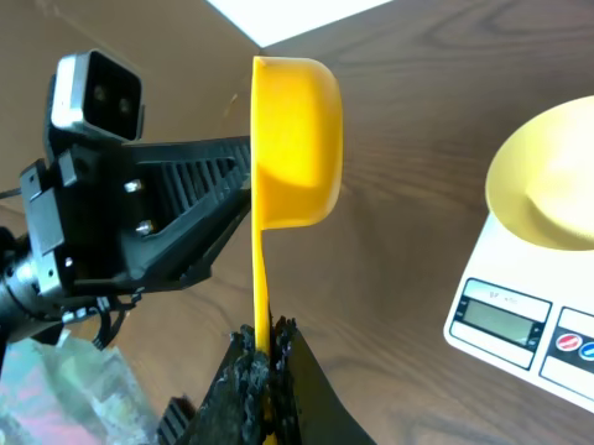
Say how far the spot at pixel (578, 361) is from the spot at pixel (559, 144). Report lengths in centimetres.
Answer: around 16.2 centimetres
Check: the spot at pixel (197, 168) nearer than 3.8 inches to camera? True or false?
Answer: false
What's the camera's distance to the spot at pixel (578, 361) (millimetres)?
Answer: around 301 millimetres
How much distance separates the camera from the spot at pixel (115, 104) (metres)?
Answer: around 0.213 metres
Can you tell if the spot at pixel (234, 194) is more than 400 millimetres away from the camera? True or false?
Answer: false
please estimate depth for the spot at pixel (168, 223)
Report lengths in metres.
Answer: around 0.184 metres
